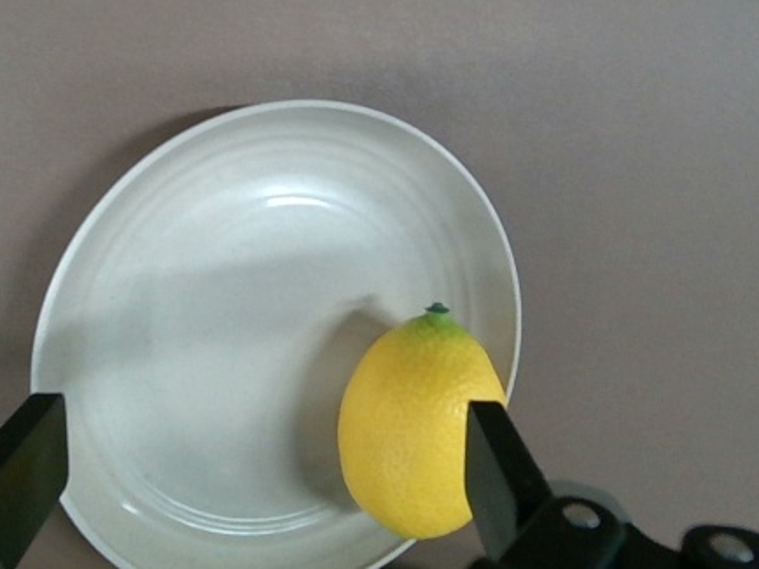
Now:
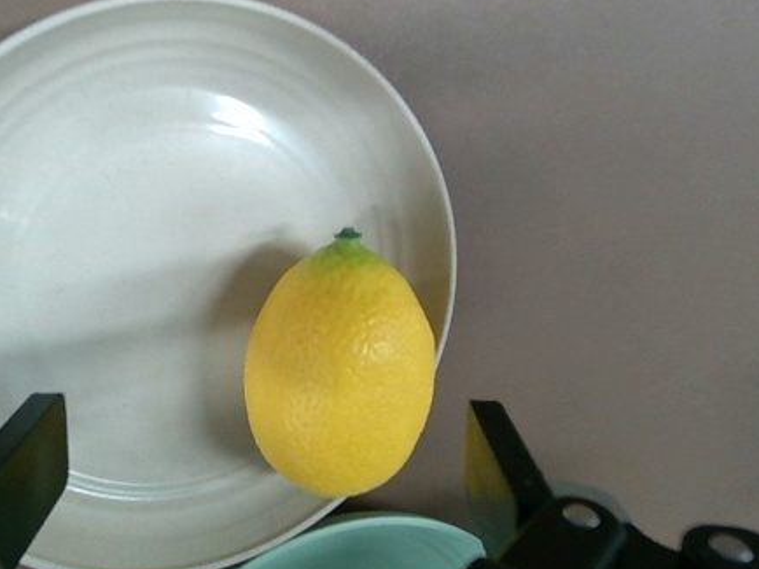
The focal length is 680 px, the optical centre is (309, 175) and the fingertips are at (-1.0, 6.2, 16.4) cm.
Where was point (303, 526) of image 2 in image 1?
[380, 563]
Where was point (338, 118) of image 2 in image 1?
[424, 202]
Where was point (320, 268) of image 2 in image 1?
[416, 338]
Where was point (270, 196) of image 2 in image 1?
[362, 269]
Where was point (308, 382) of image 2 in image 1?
[407, 437]
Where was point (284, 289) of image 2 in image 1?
[381, 354]
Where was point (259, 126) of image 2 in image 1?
[356, 207]
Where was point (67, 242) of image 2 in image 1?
[195, 304]
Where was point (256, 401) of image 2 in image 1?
[354, 451]
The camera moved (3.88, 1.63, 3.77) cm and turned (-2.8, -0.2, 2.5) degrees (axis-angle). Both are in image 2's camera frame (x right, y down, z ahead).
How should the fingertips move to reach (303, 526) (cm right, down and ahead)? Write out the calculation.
Match in image 1: (380, 563)
Lens distortion: small
With the camera's turn undone = (380, 563) rotated by (2.8, 0.2, -2.5) degrees = (396, 517)
Disparity in x = 396 − 303 = 93 px
Pixels from centre = 396 − 309 = 87 px
Depth = (focal length × move right − pixels from centre × move ahead) ÷ disparity = (680 × 3.88 − 87 × 3.77) ÷ 93 = (2638.4 − 327.99) ÷ 93 = 2310.41 ÷ 93 = 24.8 cm
Right of the camera = (x − centre x) × depth ÷ focal length = (303 − 309) × 24.8 ÷ 680 = -0.2 cm
Down from the camera = (y − centre y) × depth ÷ focal length = (526 − 175) × 24.8 ÷ 680 = 12.8 cm
Offset = (right, down, depth) − fingertips = (-0.2, 12.8, 24.8) − (-1.0, 6.2, 16.4) = (0.8, 6.6, 8.4) cm
Between the fingers? no
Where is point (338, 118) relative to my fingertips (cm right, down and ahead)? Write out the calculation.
Match in image 1: (424, 202)
Lens distortion: small
With the camera's turn undone = (424, 202) rotated by (2.8, 0.2, -2.5) degrees = (427, 164)
Disparity in x = 427 − 338 = 89 px
Pixels from centre = 427 − 309 = 118 px
Depth = (focal length × move right − pixels from centre × move ahead) ÷ disparity = (680 × 3.88 − 118 × 3.77) ÷ 89 = (2638.4 − 444.86) ÷ 89 = 2193.54 ÷ 89 = 24.6 cm
Right of the camera = (x − centre x) × depth ÷ focal length = (338 − 309) × 24.6 ÷ 680 = 1.0 cm
Down from the camera = (y − centre y) × depth ÷ focal length = (118 − 175) × 24.6 ÷ 680 = -2.1 cm
Offset = (right, down, depth) − fingertips = (1.0, -2.1, 24.6) − (-1.0, 6.2, 16.4) = (2.0, -8.3, 8.2) cm
Between the fingers? no
